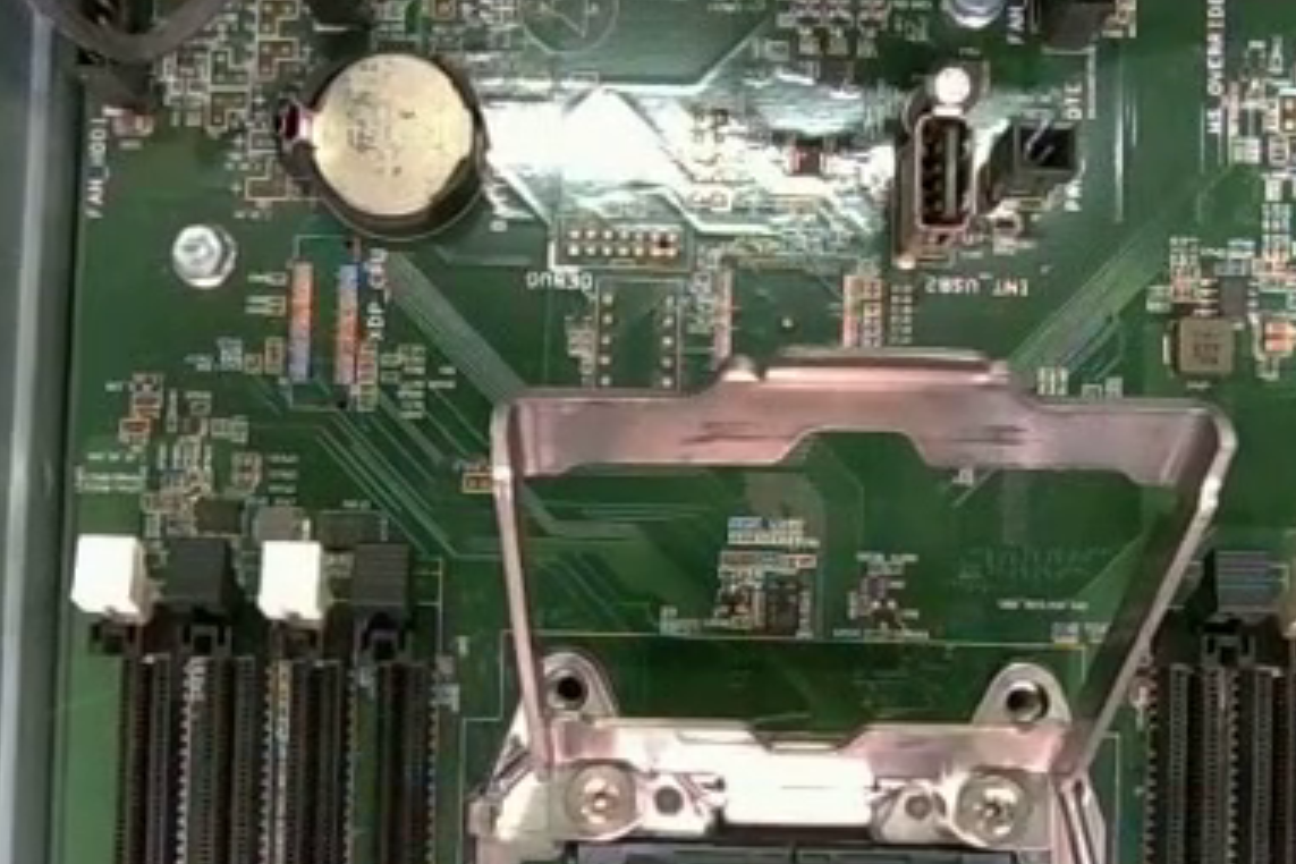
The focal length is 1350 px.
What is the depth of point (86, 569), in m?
0.147
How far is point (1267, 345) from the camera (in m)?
0.165
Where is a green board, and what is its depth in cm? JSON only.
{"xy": [709, 239], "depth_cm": 16.6}
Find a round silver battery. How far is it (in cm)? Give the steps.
Location: (396, 137)
Edges: (289, 172), (484, 123)
Size in pixels = sqrt((484 - 289)**2 + (172 - 123)**2) = 201 px
Physical size ~ 2.4 cm
Distance from the camera = focal length * physical size / size in pixels = 1350 * 2.4 / 201 = 16.1 cm
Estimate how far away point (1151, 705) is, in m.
0.163
